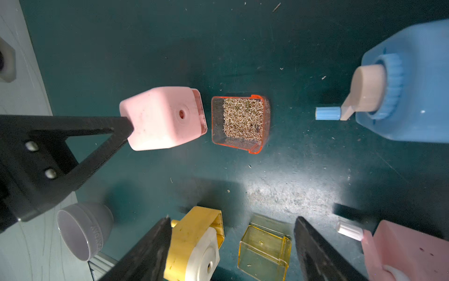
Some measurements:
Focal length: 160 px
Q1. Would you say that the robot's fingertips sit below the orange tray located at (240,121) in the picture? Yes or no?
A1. yes

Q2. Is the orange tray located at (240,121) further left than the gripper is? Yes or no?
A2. no

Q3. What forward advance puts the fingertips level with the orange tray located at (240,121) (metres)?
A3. around 0.113 m

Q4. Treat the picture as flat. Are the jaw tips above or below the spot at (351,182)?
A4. below

